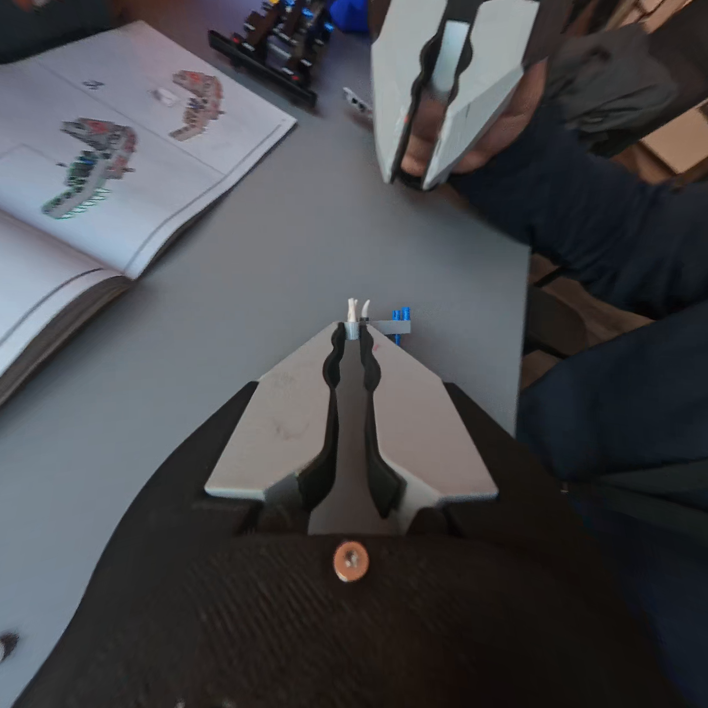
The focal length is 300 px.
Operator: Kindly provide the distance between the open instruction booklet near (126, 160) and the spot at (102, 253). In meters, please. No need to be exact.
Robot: Straight line: 0.07 m.
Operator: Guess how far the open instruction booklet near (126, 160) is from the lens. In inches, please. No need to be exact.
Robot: Close to 7 in.
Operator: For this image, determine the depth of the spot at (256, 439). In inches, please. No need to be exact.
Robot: Somewhere near 3 in.
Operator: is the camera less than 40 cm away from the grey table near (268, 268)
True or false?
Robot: true
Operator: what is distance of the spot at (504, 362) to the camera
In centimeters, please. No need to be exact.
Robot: About 23 cm from the camera.
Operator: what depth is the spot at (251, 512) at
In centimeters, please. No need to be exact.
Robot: 6 cm, roughly.
